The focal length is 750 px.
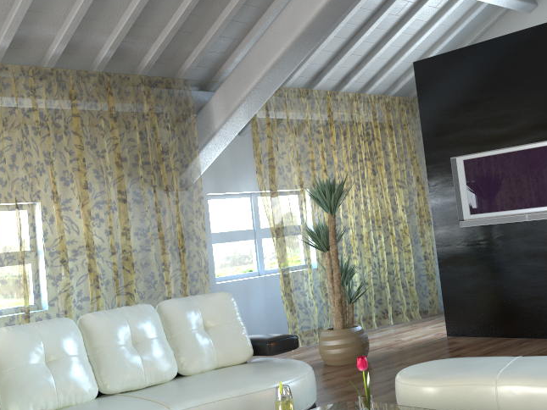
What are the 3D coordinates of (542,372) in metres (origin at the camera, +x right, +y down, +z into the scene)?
(1.19, 0.74, 3.34)

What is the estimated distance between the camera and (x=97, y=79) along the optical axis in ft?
34.8

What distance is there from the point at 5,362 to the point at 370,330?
16.6 ft

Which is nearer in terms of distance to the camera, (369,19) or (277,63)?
(277,63)

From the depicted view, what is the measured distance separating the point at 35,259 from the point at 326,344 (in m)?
5.91

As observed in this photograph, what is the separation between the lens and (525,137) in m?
6.29

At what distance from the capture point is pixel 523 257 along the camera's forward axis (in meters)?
6.37

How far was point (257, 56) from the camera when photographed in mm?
6347

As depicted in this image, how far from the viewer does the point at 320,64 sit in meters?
7.68

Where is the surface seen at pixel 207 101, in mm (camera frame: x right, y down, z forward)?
(-620, -976, 7043)

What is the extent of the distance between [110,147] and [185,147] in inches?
46.0

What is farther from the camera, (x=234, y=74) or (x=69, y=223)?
(x=69, y=223)

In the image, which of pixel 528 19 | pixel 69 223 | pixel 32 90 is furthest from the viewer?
pixel 32 90

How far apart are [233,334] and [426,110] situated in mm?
3584

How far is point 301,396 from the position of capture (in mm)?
3912

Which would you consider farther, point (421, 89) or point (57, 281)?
point (57, 281)

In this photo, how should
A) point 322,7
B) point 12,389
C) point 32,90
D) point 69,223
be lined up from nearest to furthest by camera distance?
point 12,389, point 322,7, point 69,223, point 32,90

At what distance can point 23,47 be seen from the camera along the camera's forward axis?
225 inches

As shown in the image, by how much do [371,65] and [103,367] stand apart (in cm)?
529

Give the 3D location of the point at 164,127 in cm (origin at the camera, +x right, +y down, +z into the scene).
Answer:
(-177, -126, 1218)

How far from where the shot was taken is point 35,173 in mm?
10258

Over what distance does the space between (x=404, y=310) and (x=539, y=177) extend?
14013mm

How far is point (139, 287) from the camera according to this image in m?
11.2
